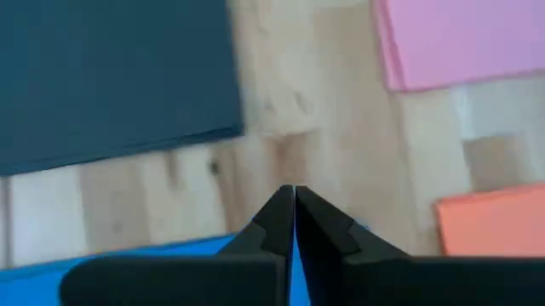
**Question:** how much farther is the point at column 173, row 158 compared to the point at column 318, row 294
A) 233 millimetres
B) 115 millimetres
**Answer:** B

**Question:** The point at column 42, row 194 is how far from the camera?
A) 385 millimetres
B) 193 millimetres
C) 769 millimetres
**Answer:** B

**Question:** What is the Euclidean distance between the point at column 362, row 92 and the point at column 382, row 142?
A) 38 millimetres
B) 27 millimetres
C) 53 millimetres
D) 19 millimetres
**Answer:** A

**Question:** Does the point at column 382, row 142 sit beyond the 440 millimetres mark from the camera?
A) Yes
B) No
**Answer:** B

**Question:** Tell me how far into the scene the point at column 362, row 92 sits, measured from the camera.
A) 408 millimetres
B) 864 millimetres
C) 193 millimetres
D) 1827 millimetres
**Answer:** C

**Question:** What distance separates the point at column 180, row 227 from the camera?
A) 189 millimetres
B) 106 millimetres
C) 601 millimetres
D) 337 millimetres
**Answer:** A

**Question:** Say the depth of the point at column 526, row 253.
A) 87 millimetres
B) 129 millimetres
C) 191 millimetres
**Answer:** C

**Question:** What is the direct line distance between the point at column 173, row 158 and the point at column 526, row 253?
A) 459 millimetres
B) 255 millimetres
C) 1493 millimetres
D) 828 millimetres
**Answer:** B

